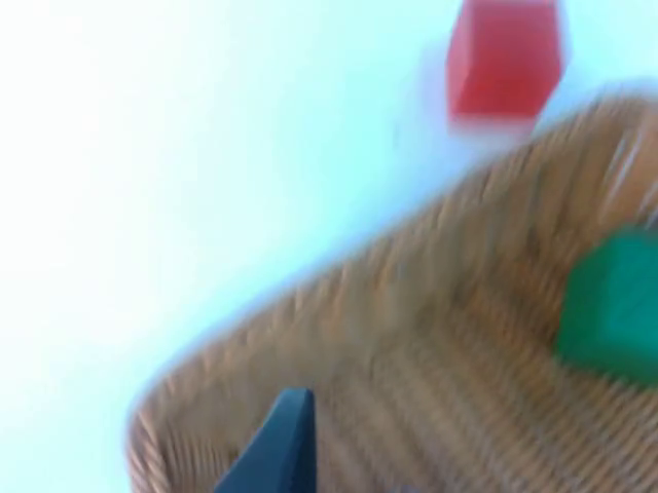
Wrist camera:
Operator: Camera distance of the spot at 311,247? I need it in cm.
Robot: That's 32.7 centimeters.
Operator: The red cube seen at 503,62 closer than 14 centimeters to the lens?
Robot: Nope.
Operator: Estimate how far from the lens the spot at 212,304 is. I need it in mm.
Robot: 316 millimeters, roughly.
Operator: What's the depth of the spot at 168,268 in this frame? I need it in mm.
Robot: 321 millimeters from the camera.
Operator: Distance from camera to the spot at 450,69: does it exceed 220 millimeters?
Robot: Yep.
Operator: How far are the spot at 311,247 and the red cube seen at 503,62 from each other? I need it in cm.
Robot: Estimated: 13.1 centimeters.
